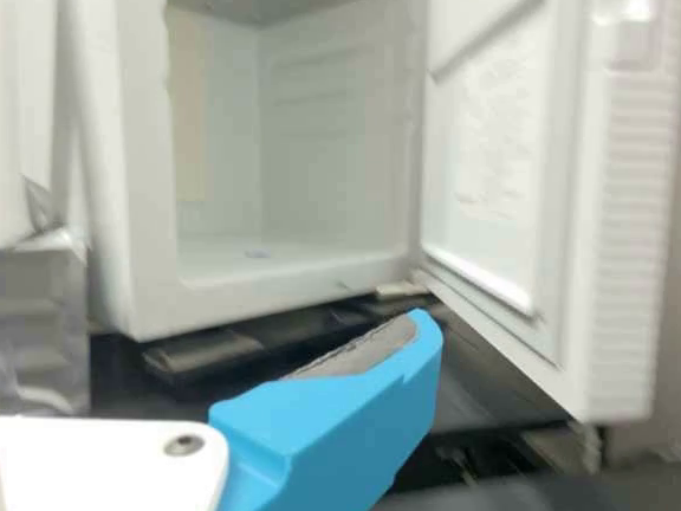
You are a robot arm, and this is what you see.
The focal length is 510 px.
Question: Could you estimate how far the spot at (447, 200) is from the camera in mm?
Answer: about 456 mm

Question: Could you estimate how far the spot at (114, 395) is from the camera in mm?
Answer: about 370 mm

Question: Could you estimate how far the spot at (271, 374) is from the camera in mm?
Answer: about 398 mm

Question: Could you estimate how far the spot at (510, 420) is from the camera in mm?
Answer: about 322 mm

Question: Could you estimate how far the spot at (86, 33) is from the camera in mm?
Answer: about 353 mm

Question: Could you estimate how far the spot at (28, 309) is from the camera in mm?
Answer: about 325 mm

